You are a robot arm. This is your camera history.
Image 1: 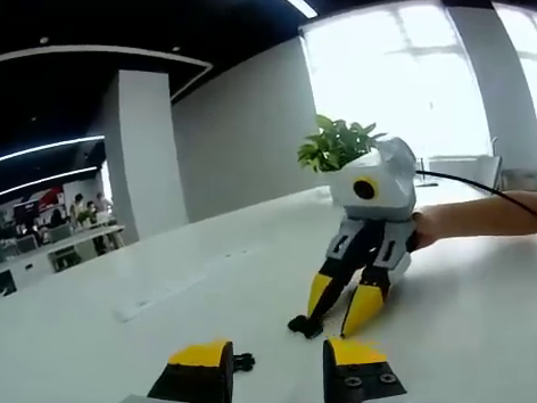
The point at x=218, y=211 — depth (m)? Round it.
3.4 m
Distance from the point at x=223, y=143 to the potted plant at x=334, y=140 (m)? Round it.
2.5 m
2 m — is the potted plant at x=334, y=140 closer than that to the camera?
yes
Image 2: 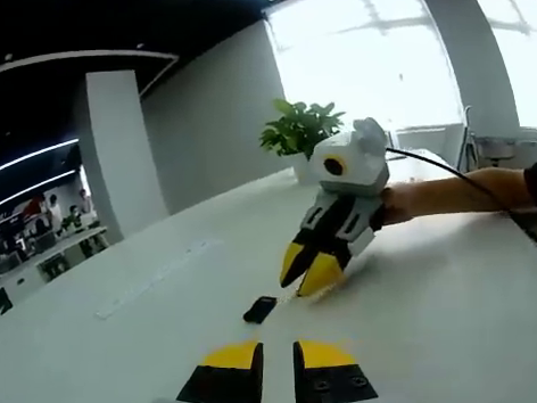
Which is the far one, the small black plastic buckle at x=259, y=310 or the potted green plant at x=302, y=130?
the potted green plant
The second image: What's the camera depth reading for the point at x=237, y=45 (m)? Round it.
2.4 m
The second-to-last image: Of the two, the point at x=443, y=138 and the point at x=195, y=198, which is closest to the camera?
the point at x=443, y=138
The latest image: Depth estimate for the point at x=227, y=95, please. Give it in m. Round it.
2.7 m
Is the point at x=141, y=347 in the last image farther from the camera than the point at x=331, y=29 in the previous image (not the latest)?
no
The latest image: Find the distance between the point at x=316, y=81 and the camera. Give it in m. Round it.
2.2 m
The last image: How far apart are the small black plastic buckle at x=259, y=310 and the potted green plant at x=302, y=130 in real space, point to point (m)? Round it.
0.8 m
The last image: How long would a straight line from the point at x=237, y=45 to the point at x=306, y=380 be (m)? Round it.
3.0 m
